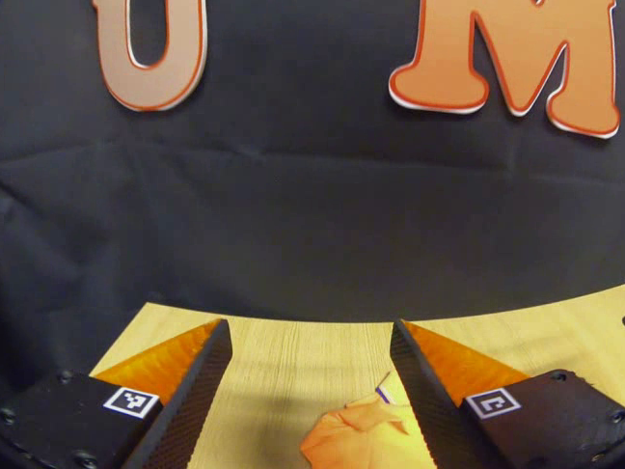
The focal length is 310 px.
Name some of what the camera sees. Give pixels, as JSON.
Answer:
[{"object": "shirt", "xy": [366, 462]}]

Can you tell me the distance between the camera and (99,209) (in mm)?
445

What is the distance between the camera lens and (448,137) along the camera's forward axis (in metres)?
0.31

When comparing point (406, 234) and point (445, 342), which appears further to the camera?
point (406, 234)

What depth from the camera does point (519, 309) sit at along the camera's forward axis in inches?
19.07

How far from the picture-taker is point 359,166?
1.187 feet

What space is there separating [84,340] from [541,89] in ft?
3.06

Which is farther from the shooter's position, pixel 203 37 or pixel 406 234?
pixel 406 234

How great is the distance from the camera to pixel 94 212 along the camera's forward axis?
0.45m

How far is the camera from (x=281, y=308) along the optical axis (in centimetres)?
50.3

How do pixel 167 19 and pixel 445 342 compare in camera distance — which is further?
pixel 167 19

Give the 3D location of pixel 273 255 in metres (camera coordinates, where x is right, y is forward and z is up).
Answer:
(-0.058, 0.453, -0.035)

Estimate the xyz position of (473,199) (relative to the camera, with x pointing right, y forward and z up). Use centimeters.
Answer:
(20.6, 35.6, 4.6)

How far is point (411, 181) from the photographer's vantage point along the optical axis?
1.180 feet

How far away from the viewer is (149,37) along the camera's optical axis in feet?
1.00

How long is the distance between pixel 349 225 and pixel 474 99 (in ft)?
0.79

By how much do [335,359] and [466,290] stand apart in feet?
0.79

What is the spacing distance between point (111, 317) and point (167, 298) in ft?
0.51
